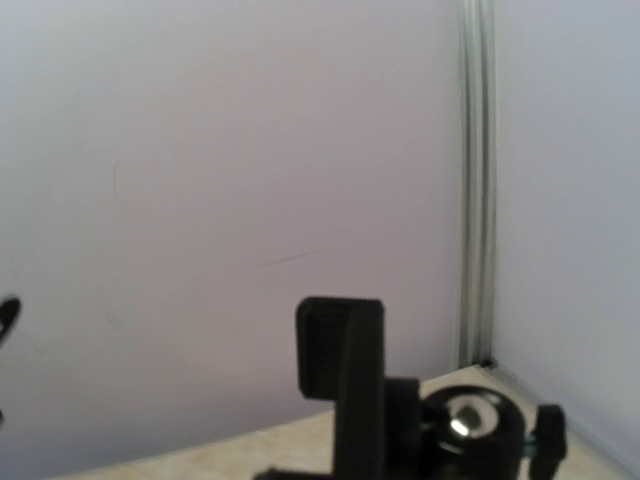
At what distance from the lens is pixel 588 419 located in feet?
1.65

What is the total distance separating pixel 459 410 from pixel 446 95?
53.4 centimetres

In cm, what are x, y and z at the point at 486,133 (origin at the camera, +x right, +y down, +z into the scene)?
(20.3, -12.7, 58.0)

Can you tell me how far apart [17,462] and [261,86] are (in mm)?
497

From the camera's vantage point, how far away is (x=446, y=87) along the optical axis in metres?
0.57

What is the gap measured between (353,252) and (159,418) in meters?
0.29

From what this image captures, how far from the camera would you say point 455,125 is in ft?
1.93

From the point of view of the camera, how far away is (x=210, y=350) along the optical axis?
0.55 metres

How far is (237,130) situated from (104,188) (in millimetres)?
142

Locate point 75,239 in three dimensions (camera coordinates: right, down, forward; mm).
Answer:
(-234, -1, 471)

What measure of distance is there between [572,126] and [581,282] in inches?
6.31

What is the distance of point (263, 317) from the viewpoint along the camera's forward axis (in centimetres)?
56.6

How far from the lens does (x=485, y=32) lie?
54.3cm

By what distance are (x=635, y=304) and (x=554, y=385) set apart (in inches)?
6.57

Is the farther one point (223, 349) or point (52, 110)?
point (223, 349)

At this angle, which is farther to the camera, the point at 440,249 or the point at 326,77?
the point at 440,249

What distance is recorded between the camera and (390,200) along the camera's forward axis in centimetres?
58.4

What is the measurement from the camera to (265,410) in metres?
0.60

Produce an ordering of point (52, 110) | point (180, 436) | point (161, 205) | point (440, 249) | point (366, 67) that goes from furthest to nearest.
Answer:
1. point (440, 249)
2. point (180, 436)
3. point (366, 67)
4. point (161, 205)
5. point (52, 110)

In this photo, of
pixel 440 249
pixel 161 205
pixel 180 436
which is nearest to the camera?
pixel 161 205

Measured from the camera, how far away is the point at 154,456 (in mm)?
563

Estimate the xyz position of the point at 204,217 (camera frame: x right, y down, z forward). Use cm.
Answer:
(-11.2, -2.3, 51.2)

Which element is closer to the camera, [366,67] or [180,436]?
[366,67]
